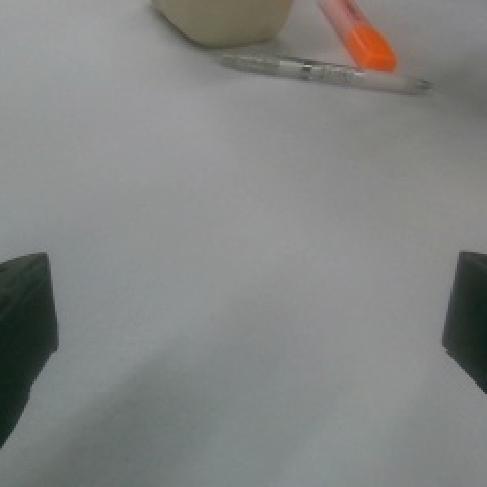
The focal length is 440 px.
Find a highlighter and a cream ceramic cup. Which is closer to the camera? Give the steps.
Highlighter: at (364, 41), depth ≈ 31.0 cm
Cream ceramic cup: at (220, 23), depth ≈ 26.7 cm
Compare the depths: 26.7 < 31.0
Closer to the camera: cream ceramic cup
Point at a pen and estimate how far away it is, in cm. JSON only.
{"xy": [287, 65], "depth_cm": 27.6}
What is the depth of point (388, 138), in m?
0.257
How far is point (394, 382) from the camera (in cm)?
15.6
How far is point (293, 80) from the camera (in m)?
0.281
